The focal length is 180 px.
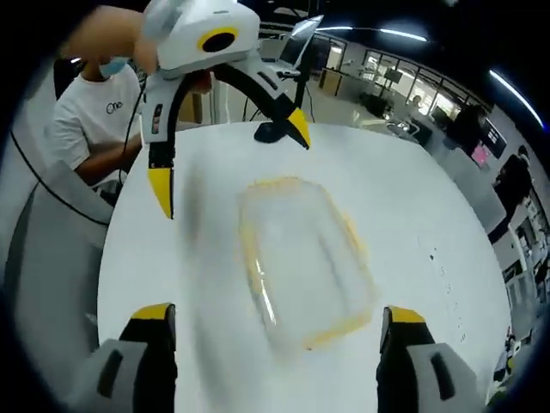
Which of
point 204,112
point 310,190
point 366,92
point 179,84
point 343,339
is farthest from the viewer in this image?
point 366,92

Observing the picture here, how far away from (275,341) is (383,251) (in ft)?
0.705

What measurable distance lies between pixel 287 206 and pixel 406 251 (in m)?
0.235

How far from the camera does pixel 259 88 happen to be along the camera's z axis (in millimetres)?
139

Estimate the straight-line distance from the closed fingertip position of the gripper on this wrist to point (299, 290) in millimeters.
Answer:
91

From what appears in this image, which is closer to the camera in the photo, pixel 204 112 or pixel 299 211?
pixel 299 211

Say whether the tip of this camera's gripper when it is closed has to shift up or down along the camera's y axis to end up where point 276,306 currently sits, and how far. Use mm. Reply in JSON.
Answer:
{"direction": "down", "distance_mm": 47}

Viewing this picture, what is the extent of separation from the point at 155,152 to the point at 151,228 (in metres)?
0.163

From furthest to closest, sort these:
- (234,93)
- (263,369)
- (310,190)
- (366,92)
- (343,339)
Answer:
1. (366,92)
2. (234,93)
3. (310,190)
4. (343,339)
5. (263,369)

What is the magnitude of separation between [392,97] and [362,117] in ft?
4.991

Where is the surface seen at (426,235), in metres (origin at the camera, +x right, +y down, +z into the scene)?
(0.329, 0.034, 0.291)

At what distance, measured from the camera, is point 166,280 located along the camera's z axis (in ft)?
0.637

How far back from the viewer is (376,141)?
1.712ft

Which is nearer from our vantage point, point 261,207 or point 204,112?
point 261,207

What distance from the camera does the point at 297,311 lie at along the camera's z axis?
0.195 m

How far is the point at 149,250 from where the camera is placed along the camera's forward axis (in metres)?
0.213

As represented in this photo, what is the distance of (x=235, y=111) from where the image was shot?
2133 mm

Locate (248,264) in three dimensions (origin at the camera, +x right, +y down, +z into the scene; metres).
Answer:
(-0.034, 0.057, 0.224)

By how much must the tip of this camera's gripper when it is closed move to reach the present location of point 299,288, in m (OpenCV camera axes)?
(0.018, 0.030, 0.085)

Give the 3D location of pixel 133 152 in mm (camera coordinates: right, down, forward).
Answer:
(-503, -238, 461)

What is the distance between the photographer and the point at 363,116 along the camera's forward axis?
2937mm

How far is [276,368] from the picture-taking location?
150mm

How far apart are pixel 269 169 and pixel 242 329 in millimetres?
274

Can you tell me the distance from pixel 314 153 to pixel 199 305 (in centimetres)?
37.7

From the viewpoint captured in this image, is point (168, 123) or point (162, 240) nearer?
point (168, 123)

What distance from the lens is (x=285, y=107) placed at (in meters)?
0.157

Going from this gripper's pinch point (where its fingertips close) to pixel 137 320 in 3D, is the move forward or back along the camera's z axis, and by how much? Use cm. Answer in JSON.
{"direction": "back", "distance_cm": 6.5}
